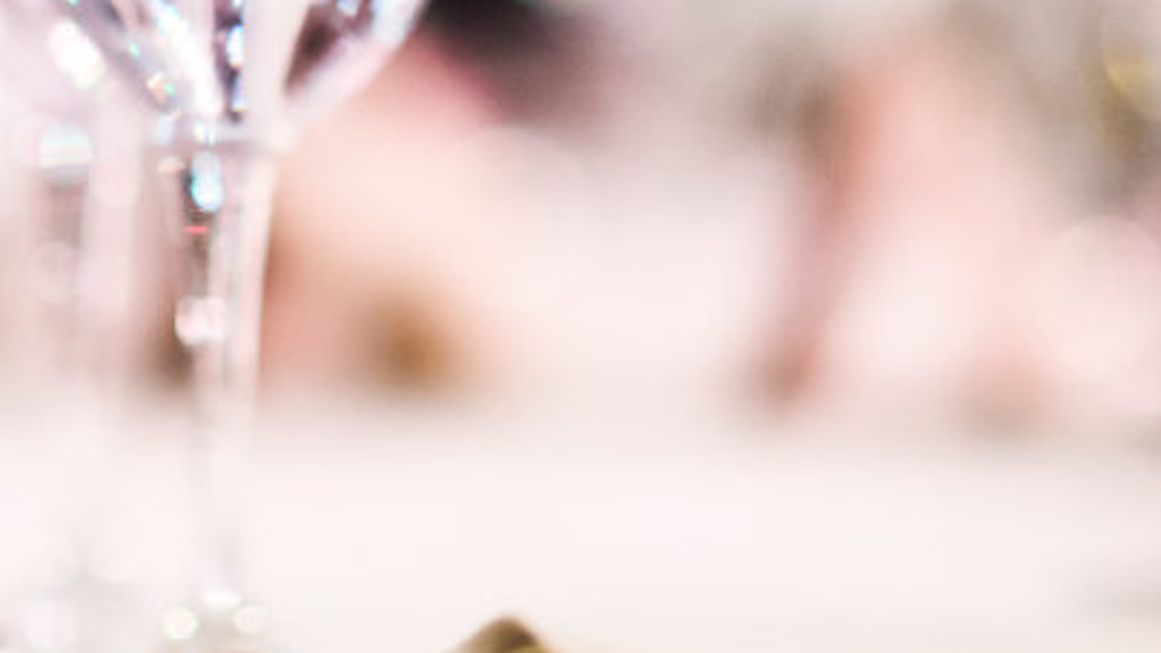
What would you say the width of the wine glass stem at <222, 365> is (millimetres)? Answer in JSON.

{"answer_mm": 9}

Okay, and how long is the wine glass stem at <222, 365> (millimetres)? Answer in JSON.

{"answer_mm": 73}

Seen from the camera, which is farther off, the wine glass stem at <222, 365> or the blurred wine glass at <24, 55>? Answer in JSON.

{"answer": "blurred wine glass"}

